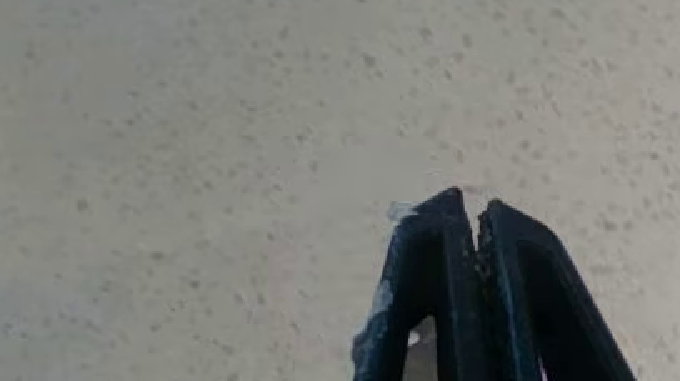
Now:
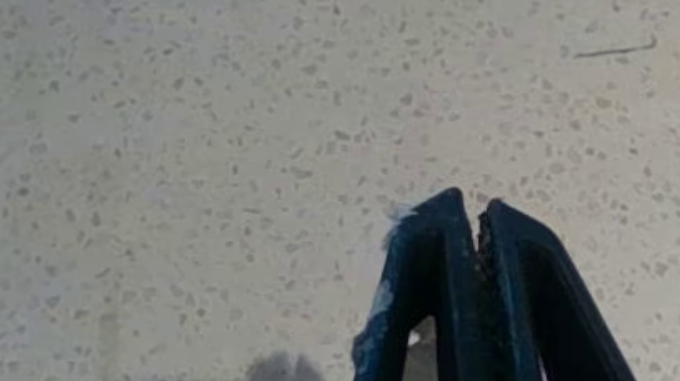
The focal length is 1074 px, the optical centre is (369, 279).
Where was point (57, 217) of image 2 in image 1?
[226, 302]
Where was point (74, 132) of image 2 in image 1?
[230, 224]
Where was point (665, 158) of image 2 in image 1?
out of view
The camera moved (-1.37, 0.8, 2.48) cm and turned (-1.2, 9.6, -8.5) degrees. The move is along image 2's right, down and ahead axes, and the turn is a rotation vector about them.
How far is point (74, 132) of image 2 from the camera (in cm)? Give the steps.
Match in image 1: (230, 224)
Lens distortion: small
Corrected for the turn = (230, 224) rotated by (1.2, -9.6, 8.5) degrees = (53, 165)
Parallax in y = 165 − 132 = 33 px
Pixels from centre = 165 − 279 = -114 px
Depth = (focal length × move down − pixels from centre × move ahead) ÷ parallax = (1074 × 0.8 − (-114) × 2.48) ÷ 33 = (859.2 − (-282.72)) ÷ 33 = 1141.92 ÷ 33 = 34.6 cm
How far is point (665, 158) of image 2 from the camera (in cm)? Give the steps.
Match in image 1: out of view, so can't triangulate
Depth by eye ≈ 32.7 cm
